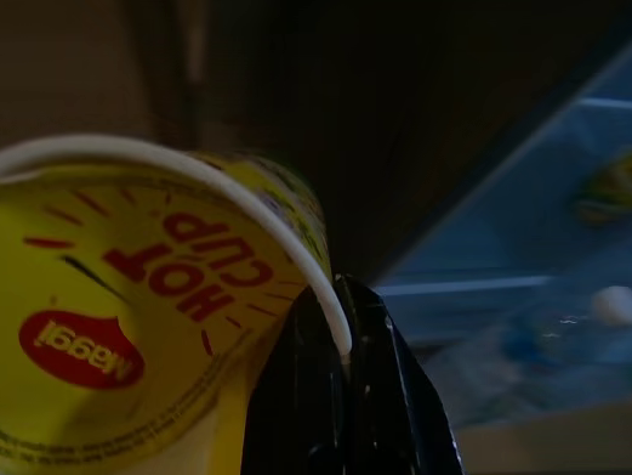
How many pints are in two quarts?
There are four pints in two quarts.
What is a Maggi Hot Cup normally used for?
It is used for making a quick instant meal by adding hot water.
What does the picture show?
A dim, blurry close-up shows a yellow Maggi Hot Cup by a black gripper, with a pale bluish area and a clear bottle-like object to the right.
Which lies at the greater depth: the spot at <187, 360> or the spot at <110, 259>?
The spot at <187, 360>
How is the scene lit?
Very dimly
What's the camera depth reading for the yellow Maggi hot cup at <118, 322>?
~11.7cm
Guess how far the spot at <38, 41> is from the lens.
~84.5cm
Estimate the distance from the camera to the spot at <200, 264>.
~11.2cm
